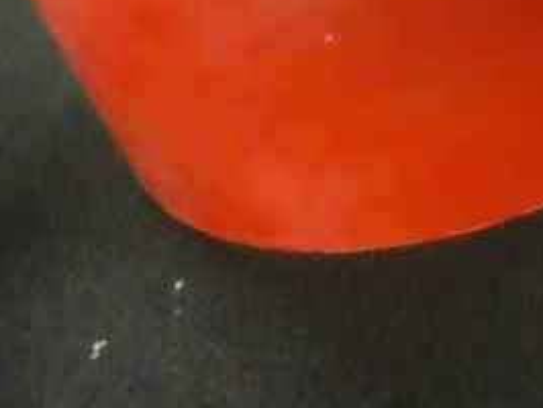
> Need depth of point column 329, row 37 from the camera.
12.8 cm from the camera.
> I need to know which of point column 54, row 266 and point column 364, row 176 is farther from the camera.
Point column 54, row 266 is deeper.
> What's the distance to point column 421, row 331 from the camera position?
13.9 cm.
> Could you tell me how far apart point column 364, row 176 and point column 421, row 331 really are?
Estimated: 1.8 cm.
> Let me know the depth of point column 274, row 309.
It's about 14.8 cm away.
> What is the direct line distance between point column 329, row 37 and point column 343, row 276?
Straight line: 3.3 cm.
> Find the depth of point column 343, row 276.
It's roughly 14.8 cm from the lens.
